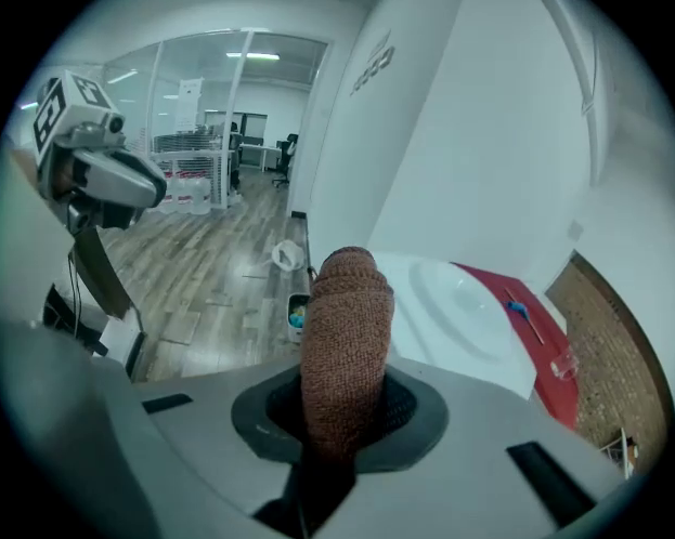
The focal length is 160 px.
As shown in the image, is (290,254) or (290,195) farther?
(290,195)

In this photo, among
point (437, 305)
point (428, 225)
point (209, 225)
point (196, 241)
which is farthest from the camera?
point (209, 225)

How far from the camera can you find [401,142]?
0.327m

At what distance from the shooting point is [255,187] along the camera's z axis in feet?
9.864

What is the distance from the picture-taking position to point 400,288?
197 millimetres

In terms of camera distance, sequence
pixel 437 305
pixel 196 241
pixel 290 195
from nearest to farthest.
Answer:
pixel 437 305
pixel 196 241
pixel 290 195

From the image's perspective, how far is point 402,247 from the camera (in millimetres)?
500

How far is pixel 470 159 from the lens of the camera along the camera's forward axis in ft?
1.097

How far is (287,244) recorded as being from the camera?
1.561 meters

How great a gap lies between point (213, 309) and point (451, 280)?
1.242 meters

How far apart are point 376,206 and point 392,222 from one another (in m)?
0.064

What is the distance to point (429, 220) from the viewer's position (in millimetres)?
450

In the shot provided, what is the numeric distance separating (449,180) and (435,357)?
470mm

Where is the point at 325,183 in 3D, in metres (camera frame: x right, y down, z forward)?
(-0.094, -0.660, 1.168)

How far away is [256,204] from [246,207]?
22.0 cm

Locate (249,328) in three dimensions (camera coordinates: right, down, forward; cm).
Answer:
(-54.5, 36.5, 91.8)

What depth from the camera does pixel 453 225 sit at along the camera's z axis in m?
0.479

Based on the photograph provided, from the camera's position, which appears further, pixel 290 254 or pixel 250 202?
pixel 250 202

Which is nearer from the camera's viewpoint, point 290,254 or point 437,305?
point 437,305

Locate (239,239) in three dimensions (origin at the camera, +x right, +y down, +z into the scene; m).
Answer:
(-1.017, -0.310, 1.558)

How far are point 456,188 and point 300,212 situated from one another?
214.4 centimetres

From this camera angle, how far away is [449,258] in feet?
1.905

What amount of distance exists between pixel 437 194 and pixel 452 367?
0.447 meters
